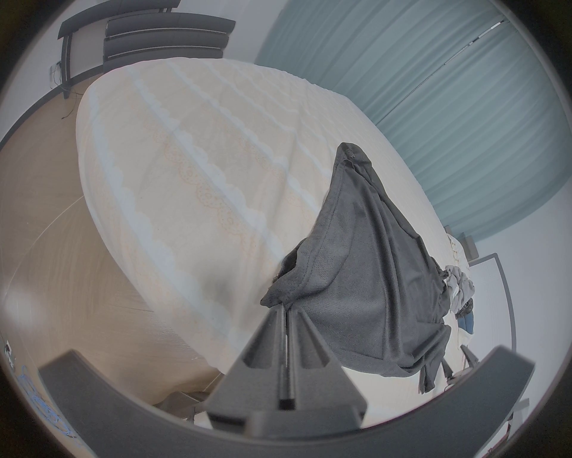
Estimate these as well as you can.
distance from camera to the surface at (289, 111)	10 inches
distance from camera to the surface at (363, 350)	5 inches
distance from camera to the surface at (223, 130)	6 inches
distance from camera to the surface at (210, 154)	5 inches
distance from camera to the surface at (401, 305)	7 inches
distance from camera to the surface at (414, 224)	15 inches
